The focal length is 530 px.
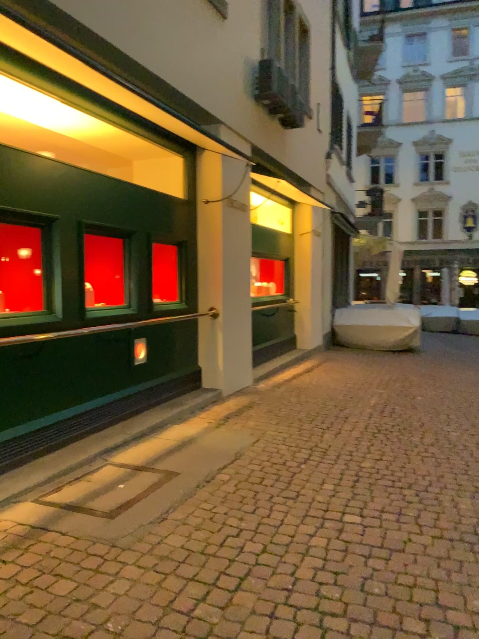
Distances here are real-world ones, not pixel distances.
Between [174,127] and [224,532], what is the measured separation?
311cm

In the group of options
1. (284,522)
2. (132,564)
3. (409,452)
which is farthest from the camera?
(409,452)

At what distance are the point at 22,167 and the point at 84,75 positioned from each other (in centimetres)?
82

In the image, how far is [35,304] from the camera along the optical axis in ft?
13.3

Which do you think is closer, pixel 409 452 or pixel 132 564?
pixel 132 564

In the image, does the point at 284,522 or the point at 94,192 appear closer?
the point at 284,522

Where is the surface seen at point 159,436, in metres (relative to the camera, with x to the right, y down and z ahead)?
(-0.65, 1.03, 4.39)

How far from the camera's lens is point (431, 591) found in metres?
2.33

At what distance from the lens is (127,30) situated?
428cm

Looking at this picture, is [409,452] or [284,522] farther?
[409,452]

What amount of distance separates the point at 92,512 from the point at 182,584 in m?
0.85

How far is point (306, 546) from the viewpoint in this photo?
2.70 metres

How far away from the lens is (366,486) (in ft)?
11.5

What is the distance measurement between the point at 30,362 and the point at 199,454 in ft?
4.62

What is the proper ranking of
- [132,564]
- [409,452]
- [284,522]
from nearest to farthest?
[132,564]
[284,522]
[409,452]

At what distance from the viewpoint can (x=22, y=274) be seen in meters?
3.95

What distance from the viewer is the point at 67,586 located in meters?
2.27

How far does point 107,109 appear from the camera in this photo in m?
4.34

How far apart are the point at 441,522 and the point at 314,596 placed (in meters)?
1.10

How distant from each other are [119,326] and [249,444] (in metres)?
1.58

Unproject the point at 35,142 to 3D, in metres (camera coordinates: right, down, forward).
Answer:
(-1.44, -1.20, 3.74)

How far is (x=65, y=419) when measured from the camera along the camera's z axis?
4.08 m

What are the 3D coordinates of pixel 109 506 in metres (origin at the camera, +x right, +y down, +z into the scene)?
(-0.74, 1.12, 3.04)
